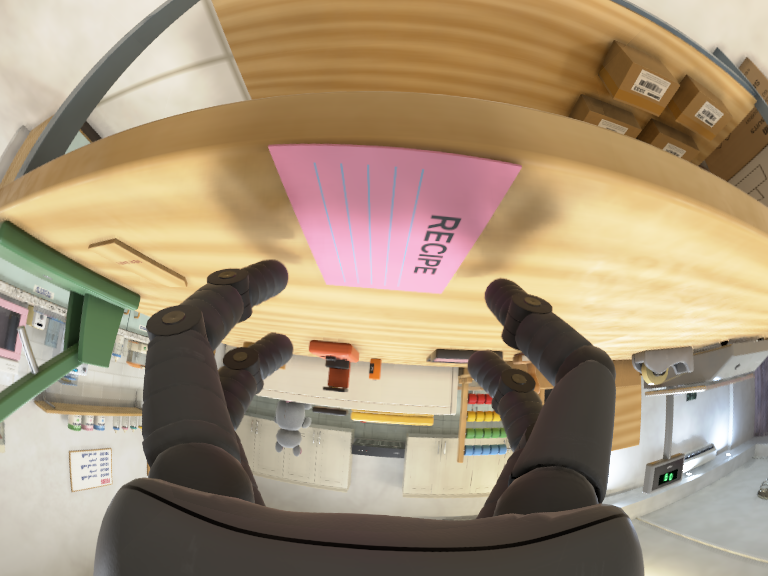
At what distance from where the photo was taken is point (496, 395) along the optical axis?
0.12 m

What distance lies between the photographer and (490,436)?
0.89m

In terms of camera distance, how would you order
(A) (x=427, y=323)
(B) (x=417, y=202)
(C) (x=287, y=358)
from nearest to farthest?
(B) (x=417, y=202)
(C) (x=287, y=358)
(A) (x=427, y=323)

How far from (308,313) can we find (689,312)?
401 mm

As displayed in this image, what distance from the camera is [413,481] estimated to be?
315.4 cm

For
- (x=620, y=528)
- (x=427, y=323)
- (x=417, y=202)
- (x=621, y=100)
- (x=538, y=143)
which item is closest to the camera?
(x=620, y=528)

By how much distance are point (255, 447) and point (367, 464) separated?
1.44 m

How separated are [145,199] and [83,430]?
2537mm

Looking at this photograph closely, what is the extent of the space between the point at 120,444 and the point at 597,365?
293.6 centimetres

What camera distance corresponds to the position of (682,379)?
0.49m

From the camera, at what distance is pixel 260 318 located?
354 millimetres

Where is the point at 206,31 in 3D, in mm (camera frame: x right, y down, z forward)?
(-563, -814, 628)

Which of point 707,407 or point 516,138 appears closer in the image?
point 516,138

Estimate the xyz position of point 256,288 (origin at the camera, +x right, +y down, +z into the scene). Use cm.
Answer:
(-4.8, 0.0, 10.9)

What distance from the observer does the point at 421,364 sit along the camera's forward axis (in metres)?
0.77

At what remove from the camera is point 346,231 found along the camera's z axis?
13.1 centimetres

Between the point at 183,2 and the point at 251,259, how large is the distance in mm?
592

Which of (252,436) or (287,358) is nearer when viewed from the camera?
(287,358)

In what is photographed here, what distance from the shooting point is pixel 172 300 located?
12.34 inches

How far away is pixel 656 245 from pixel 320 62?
0.74m

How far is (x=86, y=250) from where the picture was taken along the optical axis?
0.17 metres

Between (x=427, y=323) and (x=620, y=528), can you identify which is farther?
(x=427, y=323)

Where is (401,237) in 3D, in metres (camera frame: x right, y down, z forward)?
(0.008, -0.022, 0.132)
